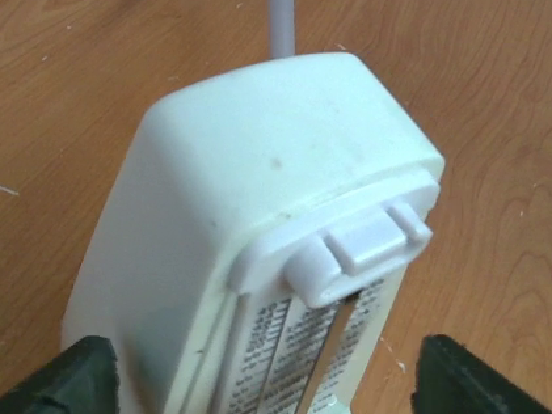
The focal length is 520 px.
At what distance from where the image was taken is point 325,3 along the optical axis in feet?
1.411

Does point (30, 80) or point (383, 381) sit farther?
point (30, 80)

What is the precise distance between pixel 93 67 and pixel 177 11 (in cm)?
8.9

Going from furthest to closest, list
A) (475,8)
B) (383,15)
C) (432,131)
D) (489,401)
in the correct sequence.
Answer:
(475,8), (383,15), (432,131), (489,401)

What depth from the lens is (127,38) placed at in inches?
13.97

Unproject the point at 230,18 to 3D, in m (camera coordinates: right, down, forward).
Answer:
(-0.036, -0.147, 0.391)

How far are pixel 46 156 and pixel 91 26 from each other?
0.391 feet

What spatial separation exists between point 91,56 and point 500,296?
0.299 meters

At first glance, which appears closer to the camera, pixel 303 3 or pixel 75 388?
pixel 75 388

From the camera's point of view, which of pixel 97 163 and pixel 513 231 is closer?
pixel 97 163

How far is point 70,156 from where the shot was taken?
0.291 m

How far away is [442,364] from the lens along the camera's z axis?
0.288 ft

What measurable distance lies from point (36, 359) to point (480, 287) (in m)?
0.239

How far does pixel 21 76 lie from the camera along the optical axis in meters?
0.315

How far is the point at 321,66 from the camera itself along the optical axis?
3.27 inches

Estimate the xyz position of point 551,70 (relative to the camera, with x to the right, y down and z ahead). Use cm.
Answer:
(23.9, -11.9, 44.5)

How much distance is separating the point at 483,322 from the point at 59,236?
23.4cm

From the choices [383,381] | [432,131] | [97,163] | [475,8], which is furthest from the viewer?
[475,8]

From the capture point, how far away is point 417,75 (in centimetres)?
40.2

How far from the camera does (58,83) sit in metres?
0.319

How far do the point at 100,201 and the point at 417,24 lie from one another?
0.313m

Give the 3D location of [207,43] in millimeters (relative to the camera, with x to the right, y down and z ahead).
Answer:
(-50, -120, 370)

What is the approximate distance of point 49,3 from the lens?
14.10 inches
